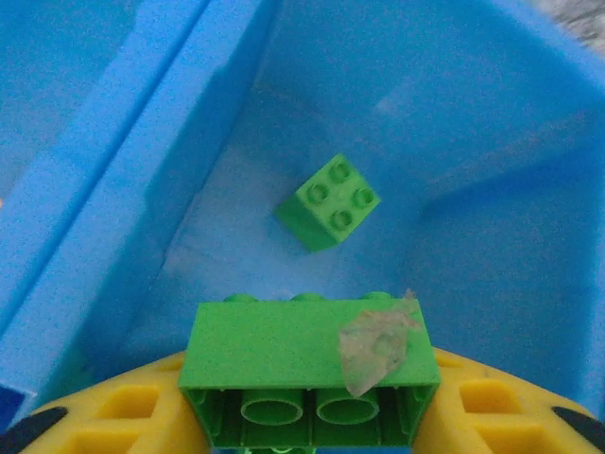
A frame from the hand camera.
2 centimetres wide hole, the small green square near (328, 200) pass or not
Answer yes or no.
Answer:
No.
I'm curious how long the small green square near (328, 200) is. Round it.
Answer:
Roughly 5 centimetres.
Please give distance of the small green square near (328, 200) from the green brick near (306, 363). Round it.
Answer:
Roughly 11 centimetres.
